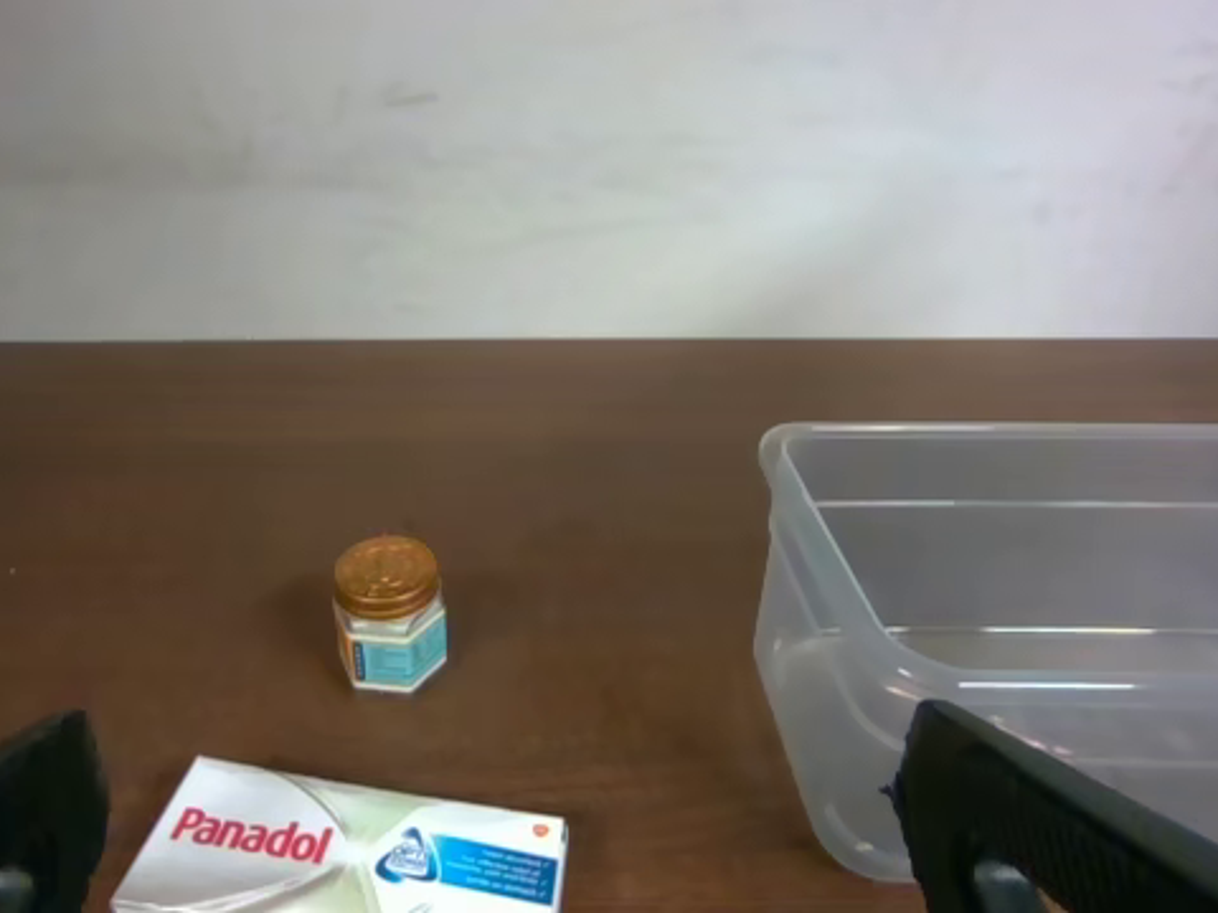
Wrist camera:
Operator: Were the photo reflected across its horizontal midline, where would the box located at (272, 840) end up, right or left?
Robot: left
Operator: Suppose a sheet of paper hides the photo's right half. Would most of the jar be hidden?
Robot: no
